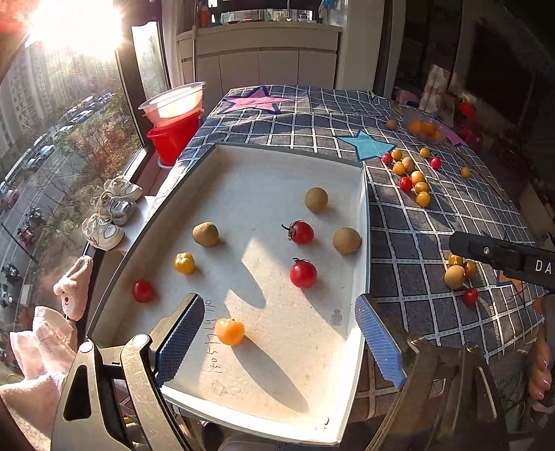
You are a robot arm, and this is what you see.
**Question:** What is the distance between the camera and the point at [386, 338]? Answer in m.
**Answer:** Close to 0.07 meters.

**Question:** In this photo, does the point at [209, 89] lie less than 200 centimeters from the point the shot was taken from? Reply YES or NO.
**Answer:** YES

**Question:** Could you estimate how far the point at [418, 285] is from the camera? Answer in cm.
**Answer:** 19 centimeters, roughly.

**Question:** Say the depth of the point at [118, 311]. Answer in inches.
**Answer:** Maybe 6 inches.

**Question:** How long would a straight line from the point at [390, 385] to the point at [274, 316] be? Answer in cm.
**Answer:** approx 12 centimeters

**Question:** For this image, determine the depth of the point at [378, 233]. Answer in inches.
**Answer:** 9 inches.

